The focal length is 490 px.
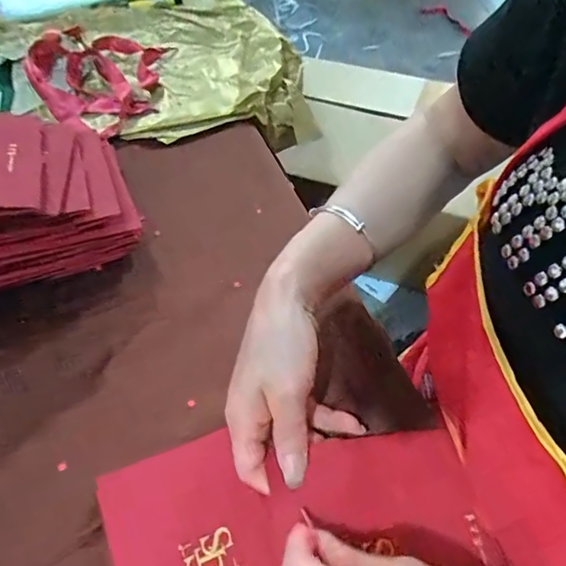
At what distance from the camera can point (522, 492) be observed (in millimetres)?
215

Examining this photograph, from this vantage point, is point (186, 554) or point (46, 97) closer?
point (186, 554)

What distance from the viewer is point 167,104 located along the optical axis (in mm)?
560

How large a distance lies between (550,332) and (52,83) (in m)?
0.596

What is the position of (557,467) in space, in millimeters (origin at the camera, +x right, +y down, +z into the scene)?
(101, 68, 181)

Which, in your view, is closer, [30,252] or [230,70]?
[30,252]

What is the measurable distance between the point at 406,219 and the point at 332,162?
65.6 cm

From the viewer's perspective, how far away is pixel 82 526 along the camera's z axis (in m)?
0.308

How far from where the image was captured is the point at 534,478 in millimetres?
200

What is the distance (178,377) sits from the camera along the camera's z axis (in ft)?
1.174

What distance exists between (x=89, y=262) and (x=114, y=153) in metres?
0.140

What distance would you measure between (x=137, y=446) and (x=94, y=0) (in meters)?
0.643

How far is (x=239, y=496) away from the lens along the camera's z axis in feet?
1.005

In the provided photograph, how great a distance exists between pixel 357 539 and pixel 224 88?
19.58 inches

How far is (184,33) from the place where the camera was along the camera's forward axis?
64.6 centimetres

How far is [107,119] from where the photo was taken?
1.775 feet

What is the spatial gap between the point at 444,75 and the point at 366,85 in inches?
31.05

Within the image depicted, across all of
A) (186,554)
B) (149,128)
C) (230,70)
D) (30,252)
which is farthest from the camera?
(230,70)

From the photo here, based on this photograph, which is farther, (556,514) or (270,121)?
(270,121)

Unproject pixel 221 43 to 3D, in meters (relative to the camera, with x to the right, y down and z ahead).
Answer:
(-0.078, -0.303, 0.624)

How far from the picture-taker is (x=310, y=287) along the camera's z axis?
0.315m

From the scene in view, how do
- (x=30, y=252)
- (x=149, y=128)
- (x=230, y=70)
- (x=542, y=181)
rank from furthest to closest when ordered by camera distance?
1. (x=230, y=70)
2. (x=149, y=128)
3. (x=30, y=252)
4. (x=542, y=181)

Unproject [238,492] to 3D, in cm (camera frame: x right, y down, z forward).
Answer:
(-2.8, 13.1, 30.7)
